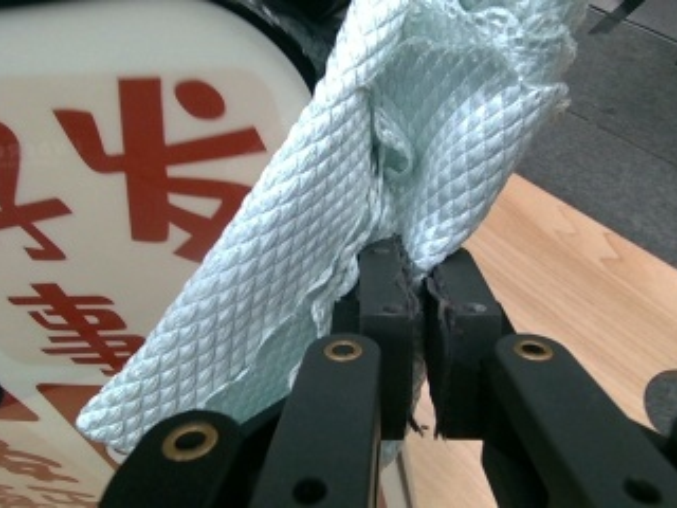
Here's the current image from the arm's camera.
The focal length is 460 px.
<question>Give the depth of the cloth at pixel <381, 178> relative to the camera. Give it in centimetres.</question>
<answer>~9.3 cm.</answer>
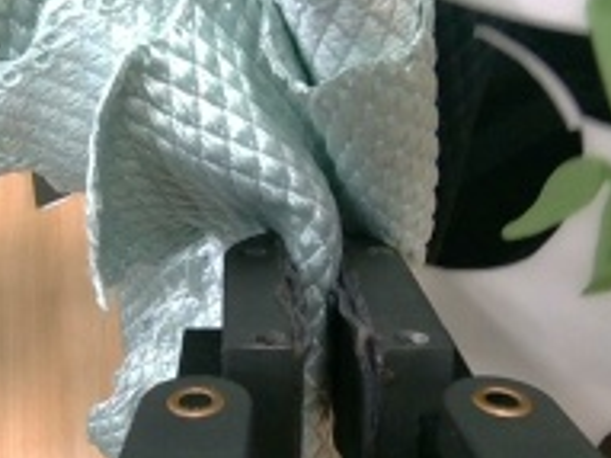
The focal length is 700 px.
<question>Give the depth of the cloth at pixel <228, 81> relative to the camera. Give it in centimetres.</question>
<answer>~8.5 cm.</answer>
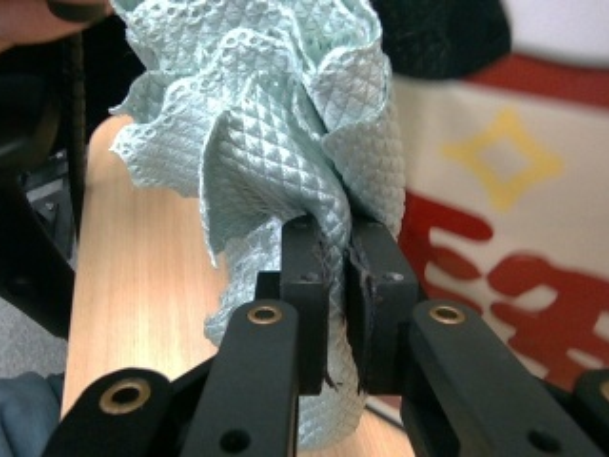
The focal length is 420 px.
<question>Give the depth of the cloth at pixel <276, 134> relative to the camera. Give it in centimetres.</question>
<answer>~8.6 cm.</answer>
